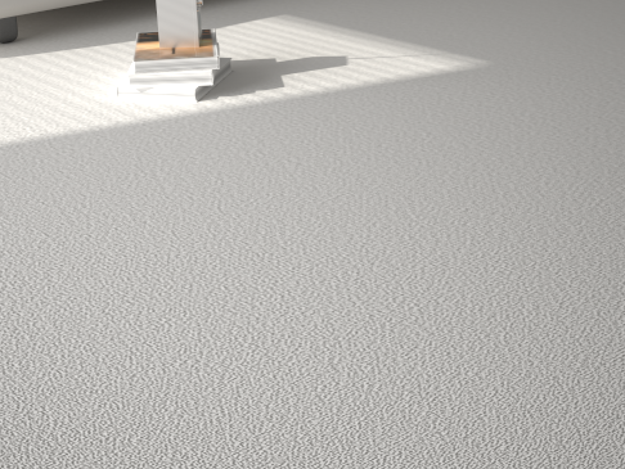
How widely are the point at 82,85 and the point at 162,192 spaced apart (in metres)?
0.76

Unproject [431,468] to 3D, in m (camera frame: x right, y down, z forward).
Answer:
(0.13, 0.25, 1.23)

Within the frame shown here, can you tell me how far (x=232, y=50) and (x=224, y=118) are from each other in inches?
22.8

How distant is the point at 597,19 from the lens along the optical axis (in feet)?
10.2

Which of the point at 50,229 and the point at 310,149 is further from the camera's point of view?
the point at 310,149

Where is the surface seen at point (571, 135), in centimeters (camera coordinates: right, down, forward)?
(51, -19, 222)

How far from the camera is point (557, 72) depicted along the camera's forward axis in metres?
2.63

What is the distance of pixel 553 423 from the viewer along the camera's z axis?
4.28ft

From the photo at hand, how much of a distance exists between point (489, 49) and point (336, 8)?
2.16 ft

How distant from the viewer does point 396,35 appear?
3.01 meters

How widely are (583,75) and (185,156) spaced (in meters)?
0.99

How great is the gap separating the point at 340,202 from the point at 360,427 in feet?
2.24

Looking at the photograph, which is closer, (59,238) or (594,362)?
(594,362)

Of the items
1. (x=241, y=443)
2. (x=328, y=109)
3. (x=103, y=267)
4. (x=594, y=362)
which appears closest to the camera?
(x=241, y=443)

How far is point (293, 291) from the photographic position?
1.63m

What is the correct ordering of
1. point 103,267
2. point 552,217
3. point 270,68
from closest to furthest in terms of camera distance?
point 103,267 < point 552,217 < point 270,68

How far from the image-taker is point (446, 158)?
2.12 metres

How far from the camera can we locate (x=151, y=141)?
226 cm

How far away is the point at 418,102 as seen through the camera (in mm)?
2452

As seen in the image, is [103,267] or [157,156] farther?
[157,156]

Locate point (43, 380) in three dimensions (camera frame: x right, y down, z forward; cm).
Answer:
(-33, 18, 143)

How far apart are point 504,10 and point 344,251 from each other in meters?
1.72

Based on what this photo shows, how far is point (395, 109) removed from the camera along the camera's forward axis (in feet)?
7.90
